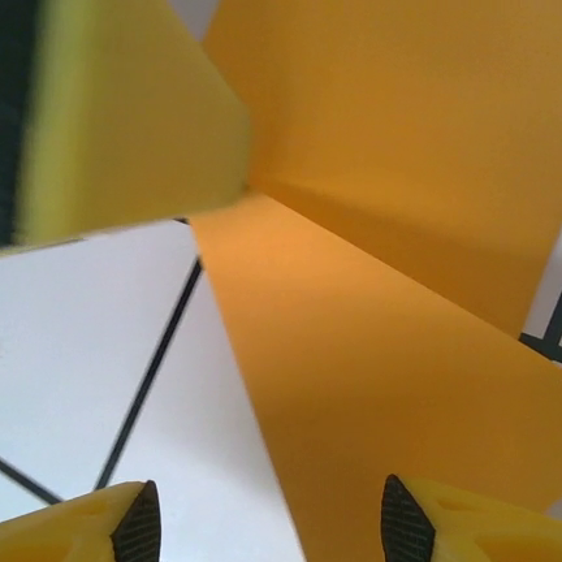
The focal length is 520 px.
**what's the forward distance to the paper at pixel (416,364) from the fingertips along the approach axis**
Approx. 4.7cm.

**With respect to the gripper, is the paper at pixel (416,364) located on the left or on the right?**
Right.

